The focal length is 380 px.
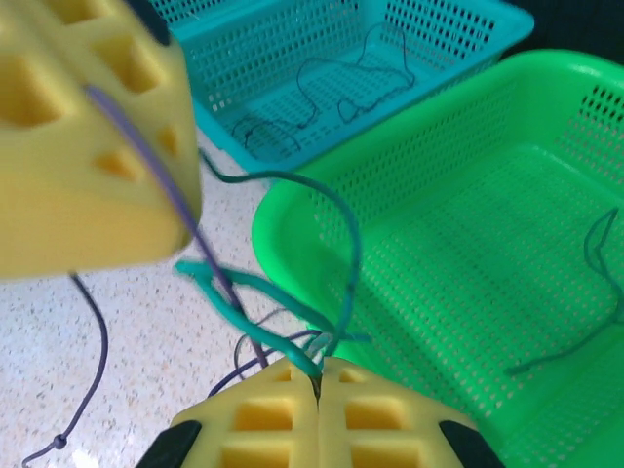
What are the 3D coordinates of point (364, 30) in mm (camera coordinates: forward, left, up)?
(554, -74, 303)

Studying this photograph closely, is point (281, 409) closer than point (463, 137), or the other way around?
point (281, 409)

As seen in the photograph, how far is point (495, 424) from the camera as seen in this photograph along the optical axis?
0.274m

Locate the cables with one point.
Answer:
[210, 276]

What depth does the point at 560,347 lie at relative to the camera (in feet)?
0.986

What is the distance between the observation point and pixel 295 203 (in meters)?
0.302

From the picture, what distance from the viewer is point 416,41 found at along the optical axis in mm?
514

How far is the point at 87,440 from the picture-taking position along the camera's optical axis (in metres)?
0.295

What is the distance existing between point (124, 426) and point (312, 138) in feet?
1.139

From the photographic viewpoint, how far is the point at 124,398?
310mm

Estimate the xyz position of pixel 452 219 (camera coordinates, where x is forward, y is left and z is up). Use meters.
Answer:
(0.378, -0.138, 0.018)

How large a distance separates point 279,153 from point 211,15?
0.604 feet

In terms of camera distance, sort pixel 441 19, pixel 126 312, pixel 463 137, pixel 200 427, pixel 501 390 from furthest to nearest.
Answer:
pixel 441 19, pixel 463 137, pixel 126 312, pixel 501 390, pixel 200 427

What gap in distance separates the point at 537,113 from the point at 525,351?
246mm

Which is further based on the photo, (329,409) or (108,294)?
(108,294)

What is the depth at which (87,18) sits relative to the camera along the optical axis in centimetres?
6.7

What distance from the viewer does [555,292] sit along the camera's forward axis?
0.327 meters

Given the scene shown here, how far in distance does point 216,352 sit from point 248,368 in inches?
1.28
